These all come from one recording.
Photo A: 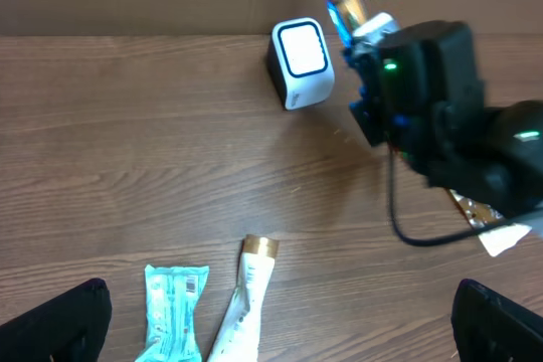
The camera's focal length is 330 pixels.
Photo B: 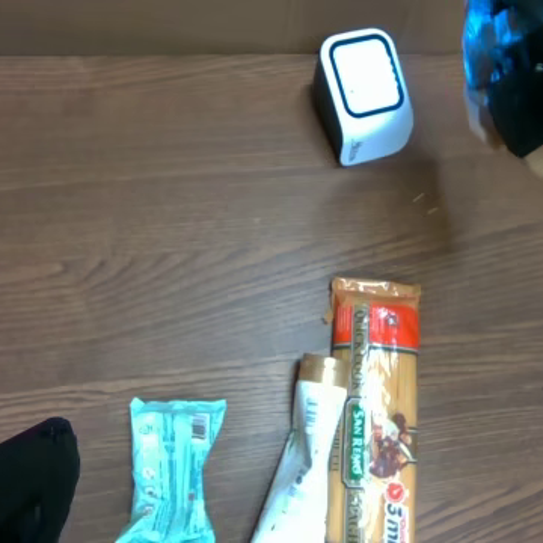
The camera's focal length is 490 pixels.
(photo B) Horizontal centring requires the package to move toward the left.
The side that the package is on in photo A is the left.
